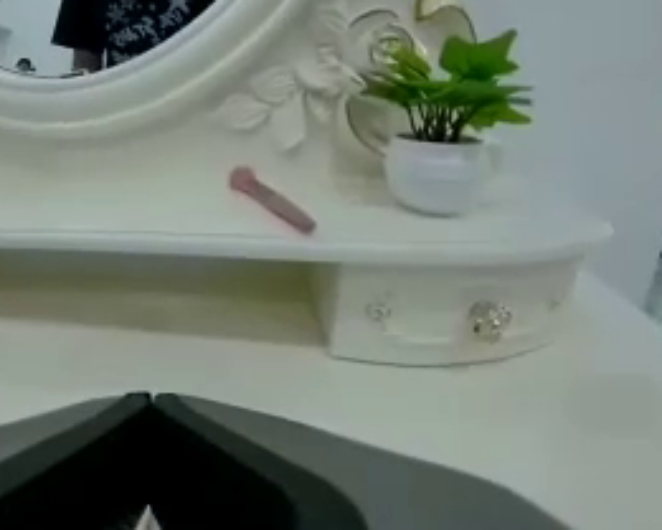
Q1. What's the distance to the point at <445, 407> from the camera position?
A1. 23.6 cm

Q2. Tell me the distance from the camera to the raised shelf at <191, 242>.
A2. 19.9 cm

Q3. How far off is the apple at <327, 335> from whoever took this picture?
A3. I can't tell, because I don't see any apple.

